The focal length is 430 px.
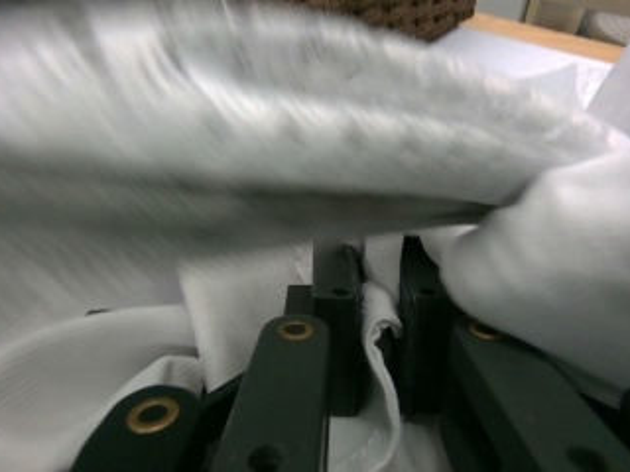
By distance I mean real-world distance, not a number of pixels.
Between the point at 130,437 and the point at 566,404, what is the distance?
59mm

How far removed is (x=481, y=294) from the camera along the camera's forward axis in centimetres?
7.6

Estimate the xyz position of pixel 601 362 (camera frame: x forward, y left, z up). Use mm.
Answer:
(71, -49, -22)

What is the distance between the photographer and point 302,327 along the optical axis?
0.073 meters

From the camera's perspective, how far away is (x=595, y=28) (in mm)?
1368

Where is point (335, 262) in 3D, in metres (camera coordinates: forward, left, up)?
(0.092, -0.005, -0.006)

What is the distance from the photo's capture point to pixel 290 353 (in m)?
0.068

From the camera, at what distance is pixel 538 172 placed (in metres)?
0.071

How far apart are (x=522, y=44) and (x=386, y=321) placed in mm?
302

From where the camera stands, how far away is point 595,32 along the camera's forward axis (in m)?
1.372

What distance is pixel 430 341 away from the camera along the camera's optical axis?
8.0 centimetres

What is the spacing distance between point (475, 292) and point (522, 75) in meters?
0.246

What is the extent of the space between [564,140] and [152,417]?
7.8 cm

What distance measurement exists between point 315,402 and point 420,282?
3.6 cm

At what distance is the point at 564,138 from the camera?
7.1cm

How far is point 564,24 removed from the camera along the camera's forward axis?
128.0cm

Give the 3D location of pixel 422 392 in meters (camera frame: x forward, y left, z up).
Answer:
(0.082, -0.021, -0.030)

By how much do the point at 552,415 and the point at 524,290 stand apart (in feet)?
0.072
